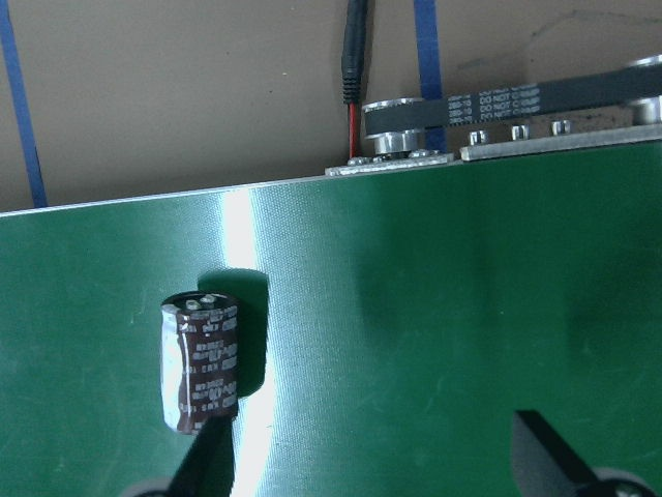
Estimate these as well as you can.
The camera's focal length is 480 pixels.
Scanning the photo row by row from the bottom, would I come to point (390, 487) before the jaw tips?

Yes.

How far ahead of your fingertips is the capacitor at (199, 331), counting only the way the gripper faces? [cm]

3.3 centimetres or so.

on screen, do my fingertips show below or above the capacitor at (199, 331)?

In the image, the fingertips are below the capacitor at (199, 331).

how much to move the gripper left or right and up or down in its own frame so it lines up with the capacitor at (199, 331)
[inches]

The sideways and vertical offset from the gripper's axis to the capacitor at (199, 331) is 2.6 inches to the left and 0.9 inches up.

